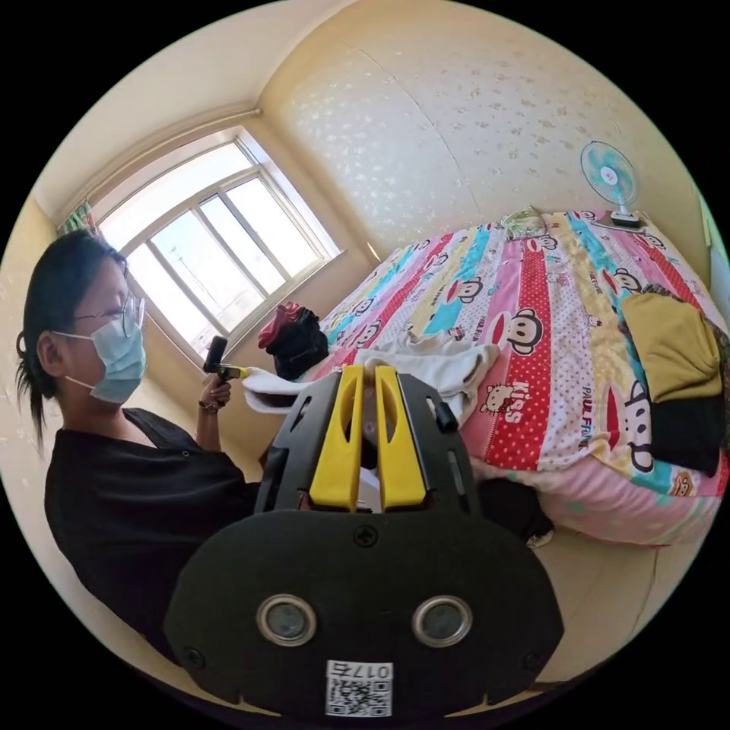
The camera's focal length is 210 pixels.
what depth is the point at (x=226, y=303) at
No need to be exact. around 156 cm
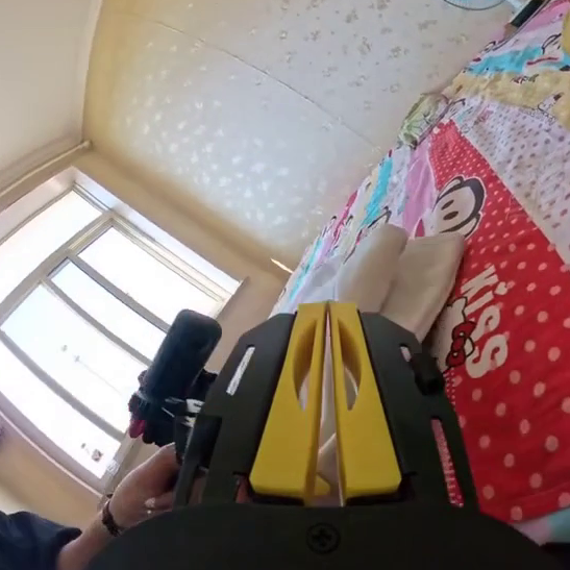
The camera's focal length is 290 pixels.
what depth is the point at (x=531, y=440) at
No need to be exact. around 10 cm
